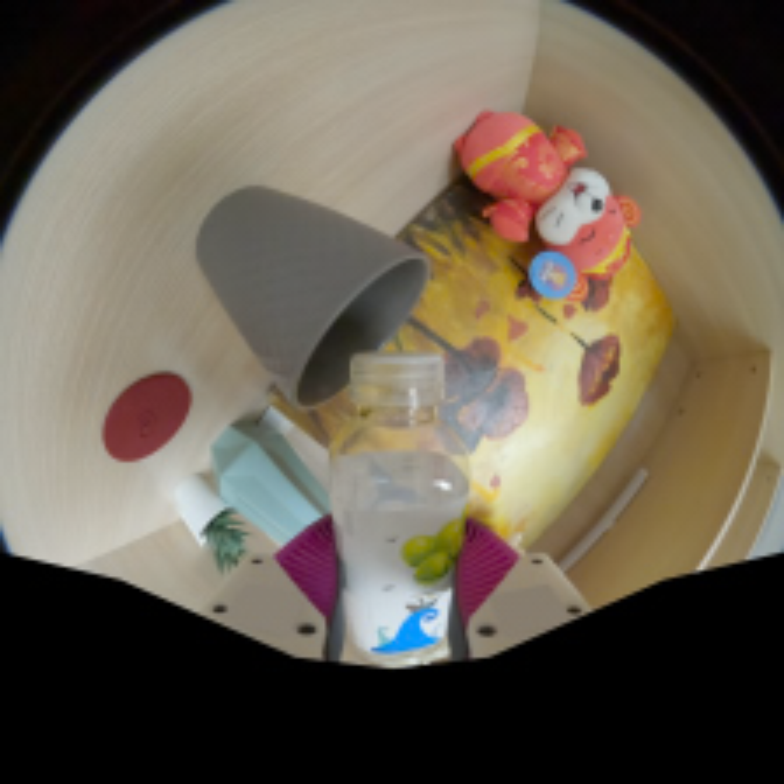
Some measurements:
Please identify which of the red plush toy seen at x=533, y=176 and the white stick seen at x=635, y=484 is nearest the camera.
the red plush toy
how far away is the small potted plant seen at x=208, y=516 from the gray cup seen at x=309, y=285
about 29.8cm
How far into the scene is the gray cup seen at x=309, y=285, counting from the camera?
about 9.4cm
